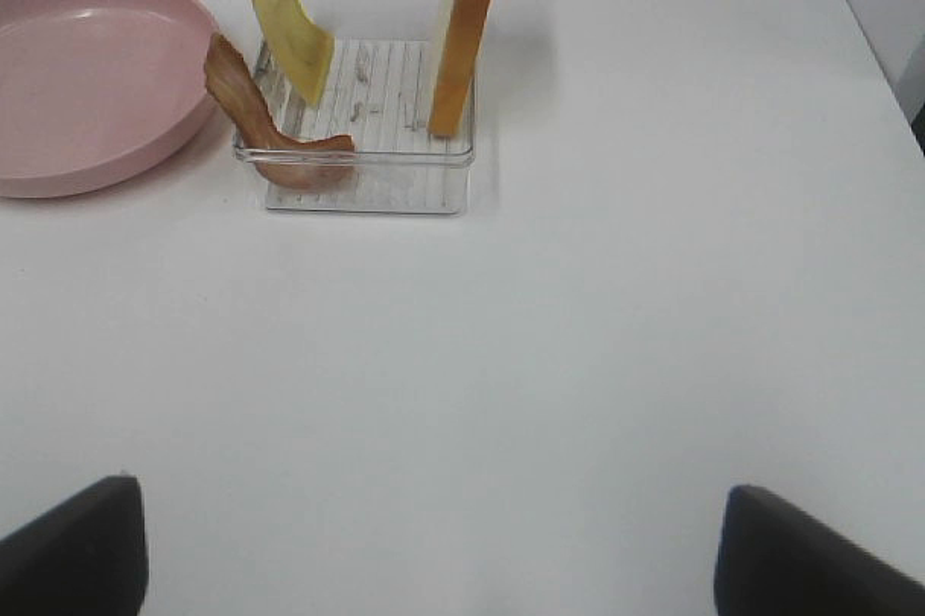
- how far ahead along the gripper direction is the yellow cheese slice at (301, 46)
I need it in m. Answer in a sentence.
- The approach depth from the fingertips to the yellow cheese slice at (301, 46) is about 0.434 m.
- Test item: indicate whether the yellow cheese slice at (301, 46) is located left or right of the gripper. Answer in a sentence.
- Relative to the end effector, the yellow cheese slice at (301, 46) falls on the left.
